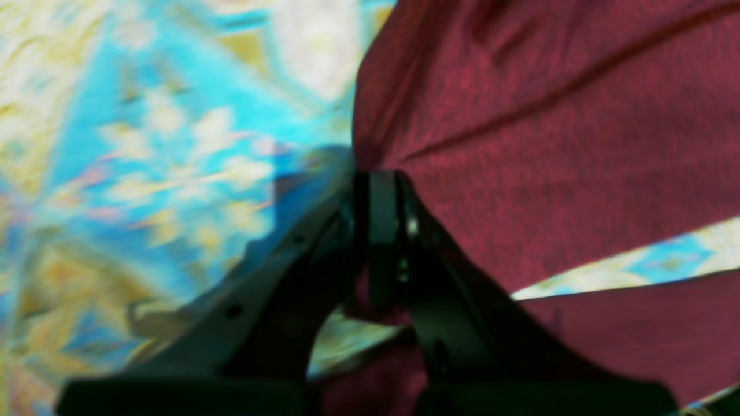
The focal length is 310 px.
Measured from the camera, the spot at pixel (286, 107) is 4.1 in away.
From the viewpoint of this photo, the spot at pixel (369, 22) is 3.9 in away.
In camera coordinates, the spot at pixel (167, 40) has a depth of 3.9 in.
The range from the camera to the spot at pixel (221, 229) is 4.6 in.
